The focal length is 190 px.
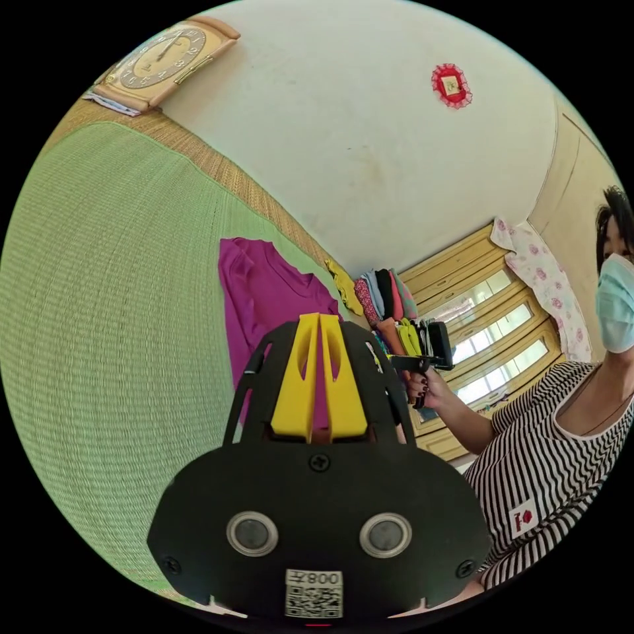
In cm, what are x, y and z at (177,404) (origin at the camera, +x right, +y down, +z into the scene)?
(-17.3, 9.8, 17.6)

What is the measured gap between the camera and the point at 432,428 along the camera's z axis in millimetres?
1379

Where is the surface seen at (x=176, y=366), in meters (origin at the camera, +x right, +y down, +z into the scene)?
(-0.186, 0.056, 0.198)

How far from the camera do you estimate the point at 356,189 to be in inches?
34.18

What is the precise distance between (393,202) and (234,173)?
3.106 ft

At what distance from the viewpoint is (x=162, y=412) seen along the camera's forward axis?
15.5cm

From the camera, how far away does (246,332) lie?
1.017 ft

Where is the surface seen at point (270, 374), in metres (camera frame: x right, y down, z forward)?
(-0.022, 0.023, 0.081)

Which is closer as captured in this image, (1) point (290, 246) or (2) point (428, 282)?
(1) point (290, 246)

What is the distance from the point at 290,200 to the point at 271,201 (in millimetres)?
143

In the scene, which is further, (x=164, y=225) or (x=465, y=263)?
(x=465, y=263)

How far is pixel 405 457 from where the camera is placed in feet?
0.153

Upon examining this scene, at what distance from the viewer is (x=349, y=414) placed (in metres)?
0.067

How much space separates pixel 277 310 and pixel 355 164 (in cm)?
86.9

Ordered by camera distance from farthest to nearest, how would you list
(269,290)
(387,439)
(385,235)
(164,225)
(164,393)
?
(385,235)
(269,290)
(164,225)
(164,393)
(387,439)

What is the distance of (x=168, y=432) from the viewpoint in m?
0.148

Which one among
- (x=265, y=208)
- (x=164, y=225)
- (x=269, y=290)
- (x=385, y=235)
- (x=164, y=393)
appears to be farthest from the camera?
(x=385, y=235)

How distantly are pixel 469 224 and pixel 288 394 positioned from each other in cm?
216.9

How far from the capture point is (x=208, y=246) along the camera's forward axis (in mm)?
330

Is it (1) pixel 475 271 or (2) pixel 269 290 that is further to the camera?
(1) pixel 475 271

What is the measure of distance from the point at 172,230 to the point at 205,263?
94mm

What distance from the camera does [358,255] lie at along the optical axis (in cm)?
141.1

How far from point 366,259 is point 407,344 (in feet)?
2.850
